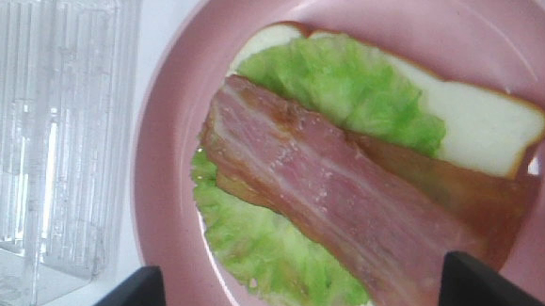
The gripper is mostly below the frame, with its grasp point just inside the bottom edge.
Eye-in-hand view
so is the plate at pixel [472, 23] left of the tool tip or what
Nope
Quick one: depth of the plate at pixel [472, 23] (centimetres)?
Approximately 18.2 cm
